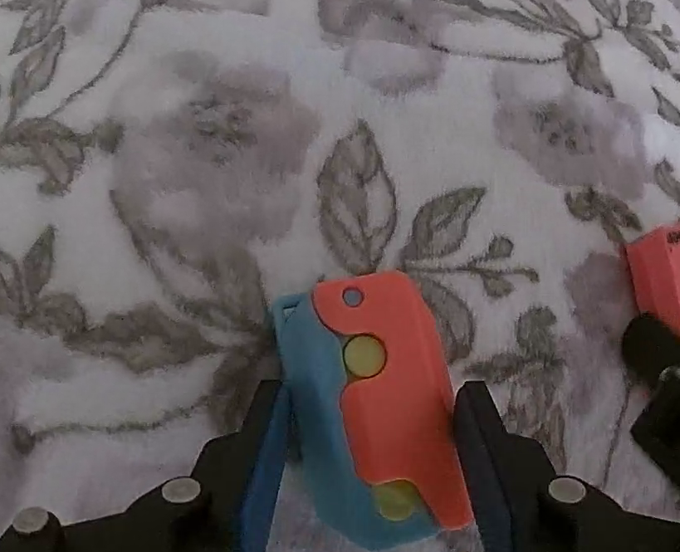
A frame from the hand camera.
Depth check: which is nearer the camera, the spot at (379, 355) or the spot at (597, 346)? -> the spot at (379, 355)
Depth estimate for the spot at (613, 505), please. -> ~2.8 in
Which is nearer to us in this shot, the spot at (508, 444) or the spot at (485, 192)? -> the spot at (508, 444)
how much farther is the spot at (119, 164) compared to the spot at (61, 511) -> ~1.1 in
